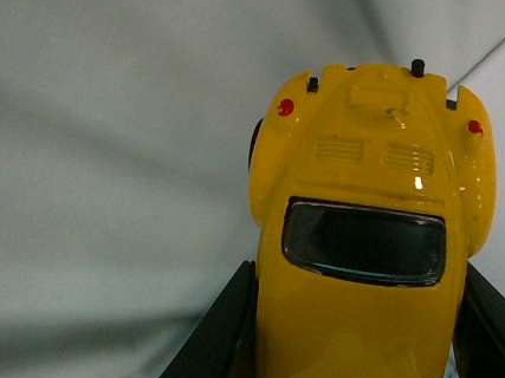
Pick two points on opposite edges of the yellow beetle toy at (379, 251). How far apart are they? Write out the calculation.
Physical span ≈ 4.0 cm
Endpoints: (258, 251), (477, 251)
Span in pixels = 477 - 258 = 219 px
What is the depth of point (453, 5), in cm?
28.6
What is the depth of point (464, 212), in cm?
8.3
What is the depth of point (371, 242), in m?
0.08
